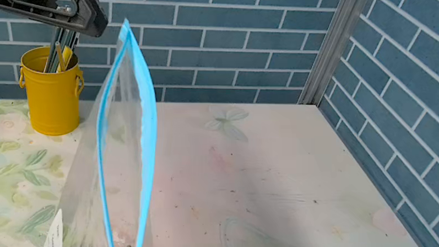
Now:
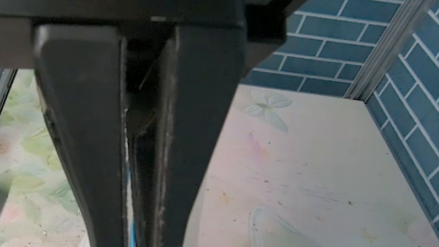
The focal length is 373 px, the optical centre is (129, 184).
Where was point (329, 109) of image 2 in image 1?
[284, 116]
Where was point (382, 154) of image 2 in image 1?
[339, 151]
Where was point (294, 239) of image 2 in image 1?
[265, 243]
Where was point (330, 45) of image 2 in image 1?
[277, 56]
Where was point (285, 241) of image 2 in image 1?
[257, 246]
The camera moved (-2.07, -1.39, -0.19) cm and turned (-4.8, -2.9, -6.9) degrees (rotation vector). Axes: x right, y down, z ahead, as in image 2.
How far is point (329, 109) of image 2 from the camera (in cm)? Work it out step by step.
In image 1: (284, 116)
Lens distortion: small
Corrected for the turn = (284, 116) rotated by (4.8, 2.9, 6.9) degrees = (319, 102)
Parallax in x = 319 − 329 = -10 px
Pixels from centre = 319 − 129 = 190 px
Depth = (focal length × move right − pixels from centre × move ahead) / parallax = (373 × (-2.07) − 190 × (-0.19)) / (-10) = (-772.11 − (-36.1)) / (-10) = -736.01 / (-10) = 73.6 cm
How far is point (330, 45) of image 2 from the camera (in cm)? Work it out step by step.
In image 1: (277, 56)
Lens distortion: small, but non-square pixels can throw off triangulation
Estimated depth ≈ 75.3 cm
